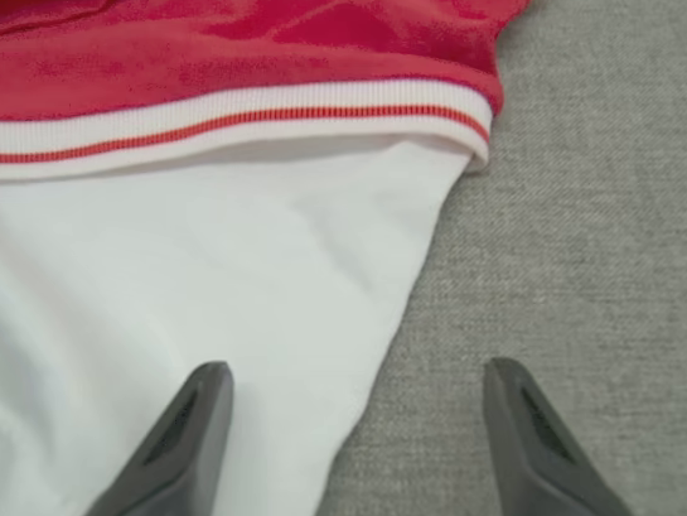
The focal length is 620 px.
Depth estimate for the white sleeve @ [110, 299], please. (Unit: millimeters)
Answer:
118 mm.
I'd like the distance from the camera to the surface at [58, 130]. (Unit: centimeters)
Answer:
14.1 cm.
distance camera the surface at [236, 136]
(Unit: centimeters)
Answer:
13.5 cm.
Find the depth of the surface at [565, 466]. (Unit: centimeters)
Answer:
7.7 cm.
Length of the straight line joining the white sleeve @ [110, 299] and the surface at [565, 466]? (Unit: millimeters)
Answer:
85 mm.
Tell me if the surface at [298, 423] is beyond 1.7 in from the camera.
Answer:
Yes.
